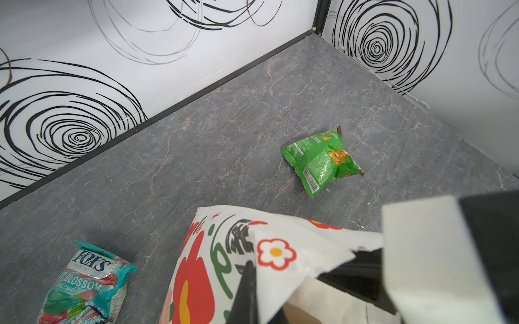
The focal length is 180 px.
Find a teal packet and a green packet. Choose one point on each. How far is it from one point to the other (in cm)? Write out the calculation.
Teal packet: pixel (90, 285), depth ≈ 26.7 cm
Green packet: pixel (321, 162), depth ≈ 34.3 cm
Gap across the image ≈ 40.5 cm
Depth gap = 34.3 - 26.7 = 7.6 cm
Distance = √(gap across the image² + depth gap²) = √(40.5² + 7.6²) = 41.2 cm
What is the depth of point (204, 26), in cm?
42.6
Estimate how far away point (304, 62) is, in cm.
54.4
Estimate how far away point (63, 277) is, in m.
0.27
